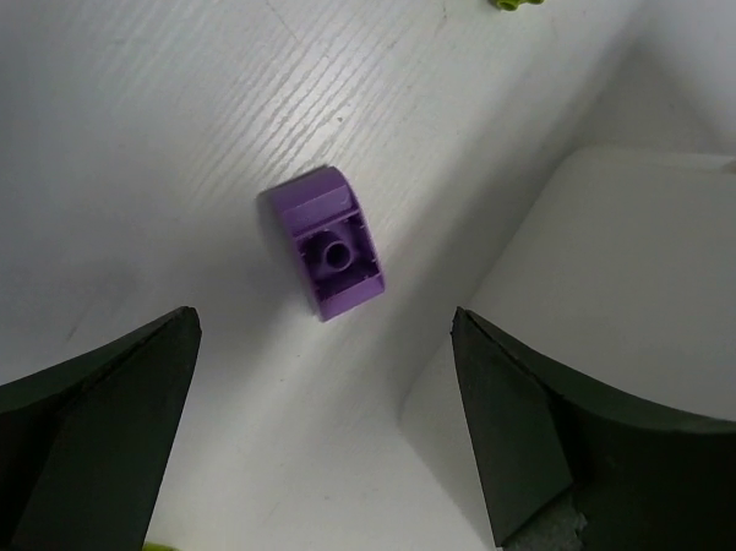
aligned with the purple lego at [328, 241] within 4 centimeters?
Yes
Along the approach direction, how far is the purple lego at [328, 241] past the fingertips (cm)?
4.8
